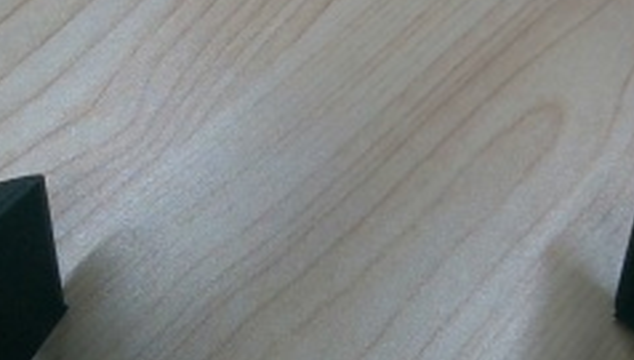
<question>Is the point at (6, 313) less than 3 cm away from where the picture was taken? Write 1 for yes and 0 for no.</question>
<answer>0</answer>
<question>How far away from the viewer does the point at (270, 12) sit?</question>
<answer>approx. 12.3 cm</answer>
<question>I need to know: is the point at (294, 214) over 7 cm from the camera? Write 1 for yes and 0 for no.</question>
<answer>1</answer>
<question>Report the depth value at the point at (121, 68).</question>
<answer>approx. 11.5 cm</answer>
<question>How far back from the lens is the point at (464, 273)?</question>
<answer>approx. 10.0 cm</answer>
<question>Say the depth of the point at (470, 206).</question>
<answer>approx. 10.5 cm</answer>
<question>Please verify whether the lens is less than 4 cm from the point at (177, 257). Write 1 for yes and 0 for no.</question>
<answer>0</answer>
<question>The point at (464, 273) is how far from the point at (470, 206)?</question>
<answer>approx. 1.3 cm</answer>
